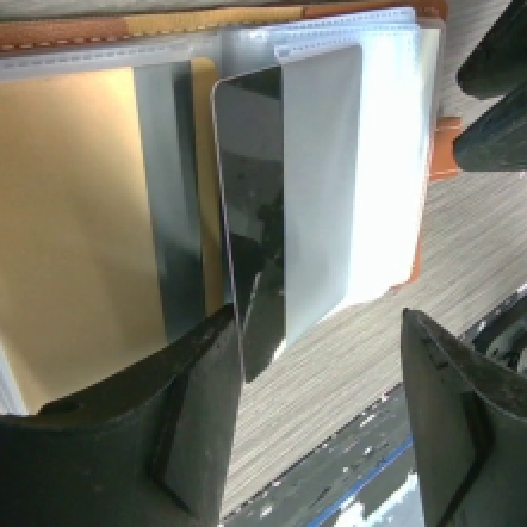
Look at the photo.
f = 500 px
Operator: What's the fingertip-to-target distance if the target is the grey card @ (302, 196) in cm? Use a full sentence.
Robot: From the end effector fingertips to the grey card @ (302, 196) it is 3.6 centimeters.
